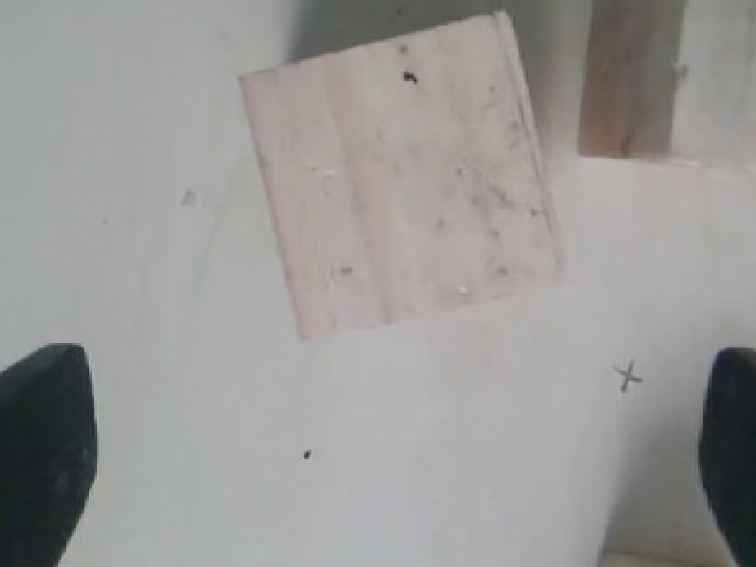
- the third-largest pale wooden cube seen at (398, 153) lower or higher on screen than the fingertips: higher
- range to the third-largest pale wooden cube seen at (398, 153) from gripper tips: 0.06m
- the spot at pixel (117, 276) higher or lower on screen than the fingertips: higher
